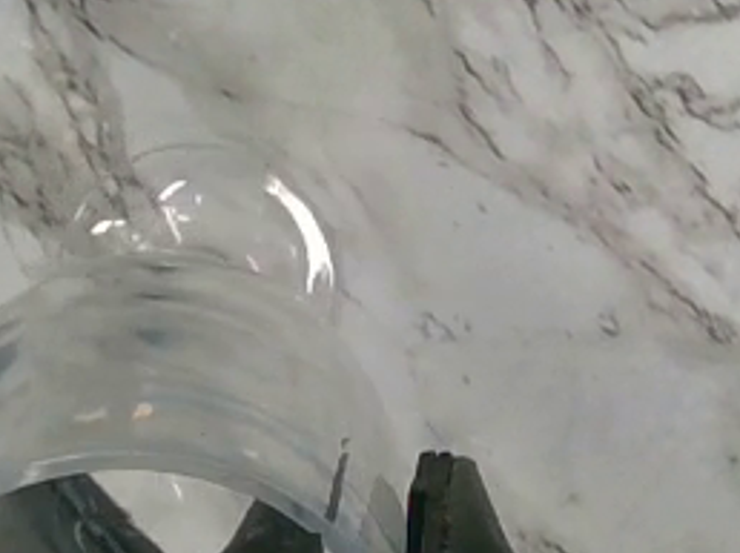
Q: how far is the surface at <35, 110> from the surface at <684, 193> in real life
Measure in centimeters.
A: Roughly 17.0 cm.
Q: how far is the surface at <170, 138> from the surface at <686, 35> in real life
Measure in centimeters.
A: Roughly 13.5 cm.
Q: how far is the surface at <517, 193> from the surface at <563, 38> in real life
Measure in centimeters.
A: Roughly 4.0 cm.
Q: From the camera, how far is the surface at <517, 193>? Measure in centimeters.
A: It's roughly 29.0 cm from the lens.
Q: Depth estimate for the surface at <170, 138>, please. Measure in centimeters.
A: Around 29.8 cm.
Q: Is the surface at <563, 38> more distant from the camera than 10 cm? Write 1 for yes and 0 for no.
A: 1
